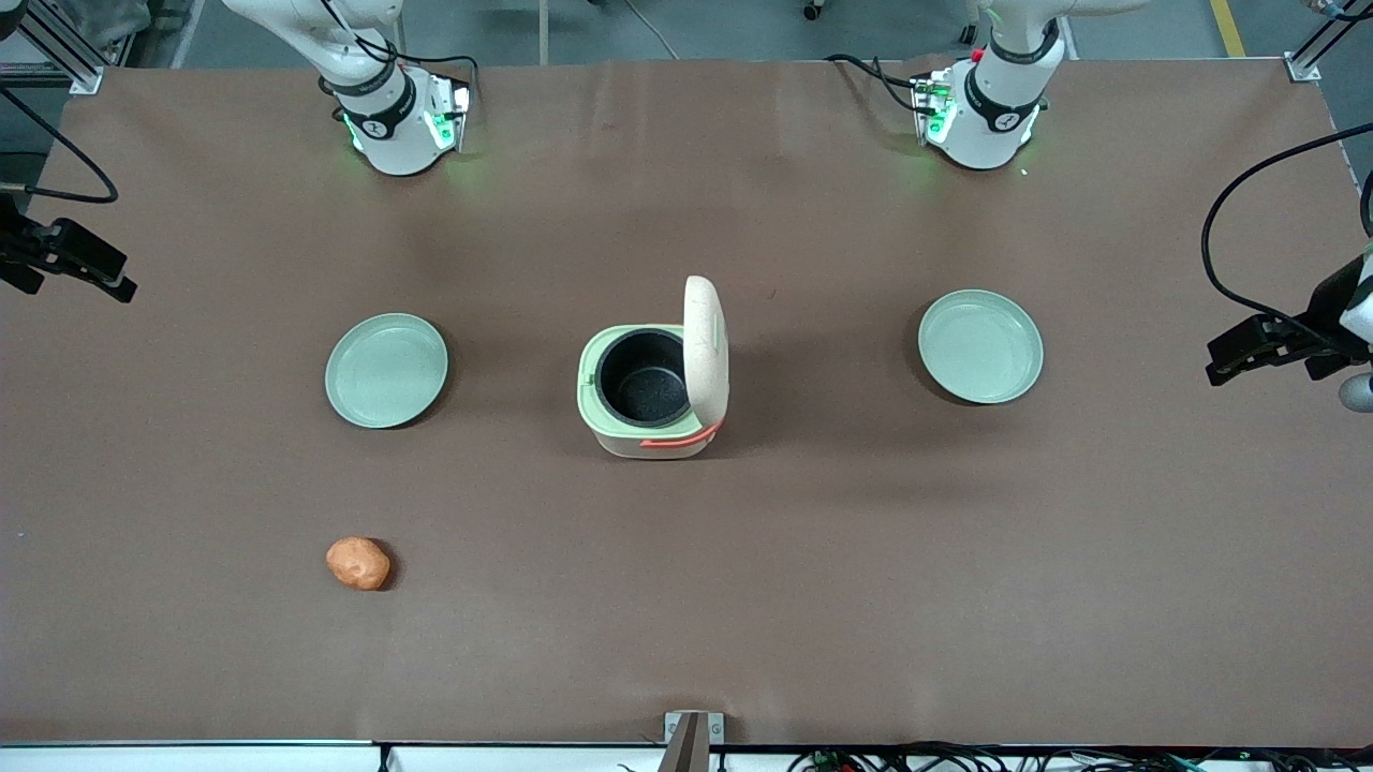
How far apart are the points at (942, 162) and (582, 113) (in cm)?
67.2
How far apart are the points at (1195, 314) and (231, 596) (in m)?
1.58
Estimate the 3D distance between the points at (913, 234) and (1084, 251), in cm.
29.3
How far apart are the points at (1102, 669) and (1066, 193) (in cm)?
78.8
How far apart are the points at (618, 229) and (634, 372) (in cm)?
31.0
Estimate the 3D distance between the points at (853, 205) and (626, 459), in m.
0.61
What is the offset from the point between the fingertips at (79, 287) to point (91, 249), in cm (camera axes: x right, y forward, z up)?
7.1, -7.1, 2.3
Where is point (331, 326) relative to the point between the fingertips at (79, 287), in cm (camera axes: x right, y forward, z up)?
-1.3, 50.8, 0.6
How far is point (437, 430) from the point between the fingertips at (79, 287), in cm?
51.0
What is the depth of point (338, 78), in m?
1.09
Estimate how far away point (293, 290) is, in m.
1.21
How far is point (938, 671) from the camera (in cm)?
98.2
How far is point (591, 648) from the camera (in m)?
1.00
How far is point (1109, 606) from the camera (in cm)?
100.8
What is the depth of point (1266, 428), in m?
1.09
